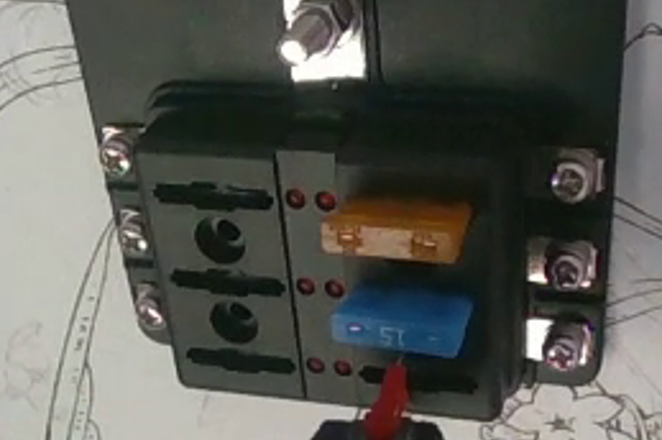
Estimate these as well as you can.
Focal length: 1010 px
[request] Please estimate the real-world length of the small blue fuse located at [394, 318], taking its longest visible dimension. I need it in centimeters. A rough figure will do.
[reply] 2 centimeters
